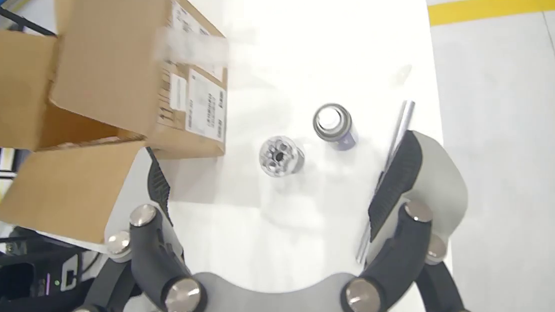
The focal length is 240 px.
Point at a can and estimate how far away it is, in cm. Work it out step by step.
Location: (333, 124)
Edge pixels: (323, 139), (349, 113)
Size in pixels = √((349 − 323)² + (139 − 113)²) = 37 px
Physical size ≈ 4.2 cm
Depth = focal length × physical size ÷ size in pixels = 240 × 4.2 ÷ 37 = 27.2 cm
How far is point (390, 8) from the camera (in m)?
0.369
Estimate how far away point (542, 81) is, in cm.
74.6
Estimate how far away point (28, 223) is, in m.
0.300
